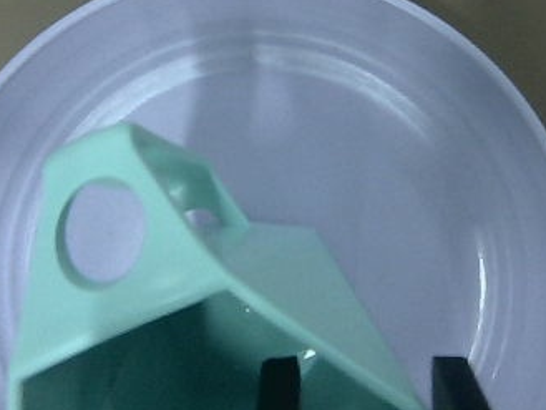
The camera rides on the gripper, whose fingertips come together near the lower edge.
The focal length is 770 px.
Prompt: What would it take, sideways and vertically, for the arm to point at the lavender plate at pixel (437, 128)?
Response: 2.8 centimeters to the right / 4.8 centimeters up.

